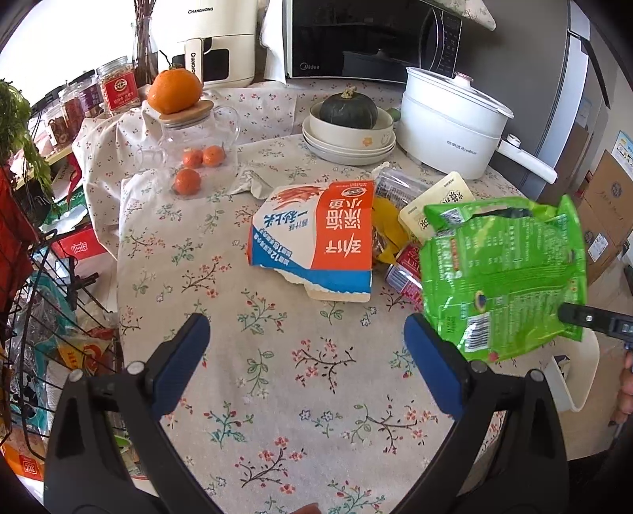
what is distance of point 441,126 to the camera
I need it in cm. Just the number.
33.3

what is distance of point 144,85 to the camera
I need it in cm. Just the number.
40.2

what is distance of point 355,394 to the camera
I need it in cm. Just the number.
17.6

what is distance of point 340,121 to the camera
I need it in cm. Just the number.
34.8

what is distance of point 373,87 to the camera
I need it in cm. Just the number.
47.9

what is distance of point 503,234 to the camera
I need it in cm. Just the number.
15.0

